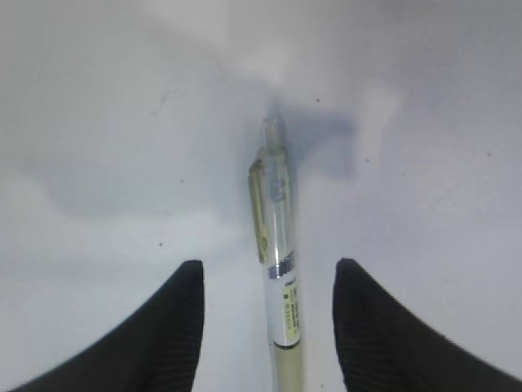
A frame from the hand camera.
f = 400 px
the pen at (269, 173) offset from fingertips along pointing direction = 4 cm
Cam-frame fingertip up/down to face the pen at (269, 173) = Up
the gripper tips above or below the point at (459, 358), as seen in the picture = Above
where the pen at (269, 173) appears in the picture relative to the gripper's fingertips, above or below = Above
